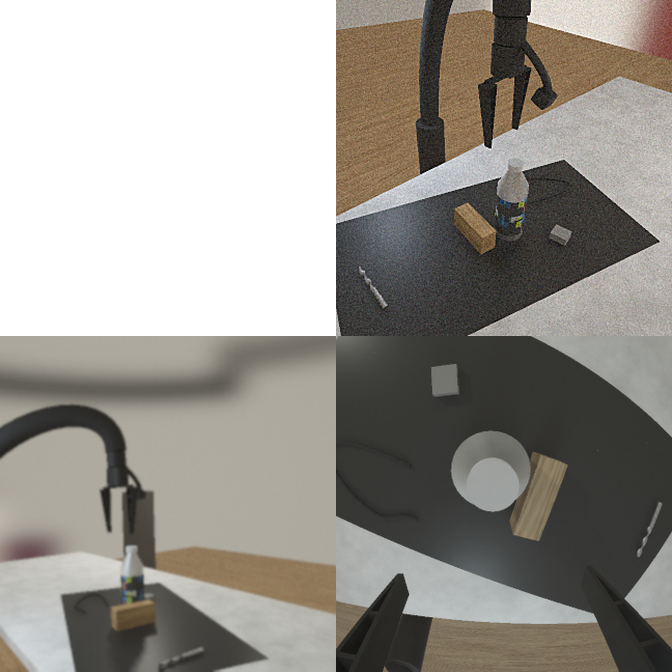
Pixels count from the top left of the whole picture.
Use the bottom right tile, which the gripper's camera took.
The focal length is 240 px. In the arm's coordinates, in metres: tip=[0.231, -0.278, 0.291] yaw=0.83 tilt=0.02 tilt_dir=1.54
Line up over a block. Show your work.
Block: at (537, 497)
Spot straight below the gripper: (488, 481)
Offset right in the picture ≈ 0.057 m
Offset up in the picture ≈ -0.010 m
Picture right, in the arm's axes = (cos(yaw), sin(yaw)) = (cos(0.83), sin(0.83)) = (0.675, 0.738)
Picture up, in the arm's axes = (-sin(yaw), cos(yaw)) = (-0.738, 0.675)
Move = offset right × picture right + offset up × picture up = 0.057 × (0.675, 0.738) + (-0.010) × (-0.738, 0.675) = (0.046, 0.035) m
Target = tip + move = (0.231, -0.278) + (0.046, 0.035) = (0.277, -0.243) m
Length of the move = √(0.046² + 0.035²) = 0.058 m
Already lined up (within 0.02 m)? 0.058 ≥ 0.02, so no
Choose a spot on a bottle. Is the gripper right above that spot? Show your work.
Bottle: at (490, 475)
Spot straight below the gripper: (488, 481)
Offset right in the picture ≈ 0.000 m
Offset up in the picture ≈ 0.043 m
Picture right, in the arm's axes = (cos(yaw), sin(yaw)) = (cos(0.83), sin(0.83)) = (0.675, 0.738)
Picture up, in the arm's axes = (-sin(yaw), cos(yaw)) = (-0.738, 0.675)
Move = offset right × picture right + offset up × picture up = 0.000 × (0.675, 0.738) + 0.043 × (-0.738, 0.675) = (-0.032, 0.029) m
Target = tip + move = (0.231, -0.278) + (-0.032, 0.029) = (0.199, -0.249) m
Length of the move = √((-0.032)² + 0.029²) = 0.043 m
Lined up (within 0.02 m)? 0.043 ≥ 0.02, so no
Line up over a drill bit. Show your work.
Drill bit: at (650, 527)
Spot straight below the gripper: (488, 481)
Offset right in the picture ≈ 0.271 m
Offset up in the picture ≈ -0.073 m
Picture right, in the arm's axes = (cos(yaw), sin(yaw)) = (cos(0.83), sin(0.83)) = (0.675, 0.738)
Picture up, in the arm's axes = (-sin(yaw), cos(yaw)) = (-0.738, 0.675)
Move = offset right × picture right + offset up × picture up = 0.271 × (0.675, 0.738) + (-0.073) × (-0.738, 0.675) = (0.237, 0.151) m
Target = tip + move = (0.231, -0.278) + (0.237, 0.151) = (0.468, -0.127) m
Length of the move = √(0.237² + 0.151²) = 0.281 m
Already lined up (within 0.02 m)? 0.281 ≥ 0.02, so no
